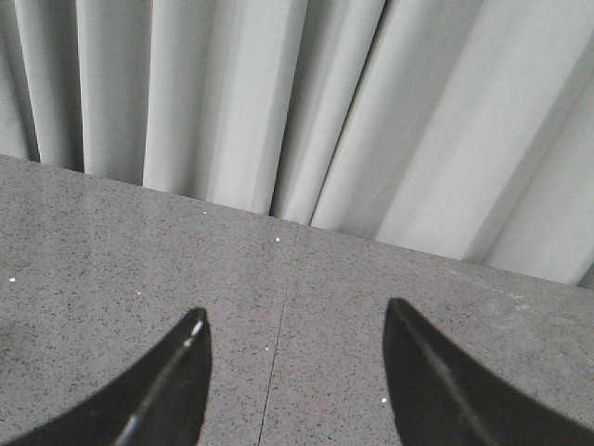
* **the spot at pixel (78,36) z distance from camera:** 21.9 inches
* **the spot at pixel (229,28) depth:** 22.2 inches
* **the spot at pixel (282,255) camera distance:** 23.4 inches
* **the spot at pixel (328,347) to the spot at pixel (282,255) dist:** 5.9 inches
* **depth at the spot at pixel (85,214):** 22.9 inches
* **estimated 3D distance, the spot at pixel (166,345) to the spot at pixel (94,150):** 24.3 inches
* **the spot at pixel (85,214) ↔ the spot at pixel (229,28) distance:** 11.6 inches
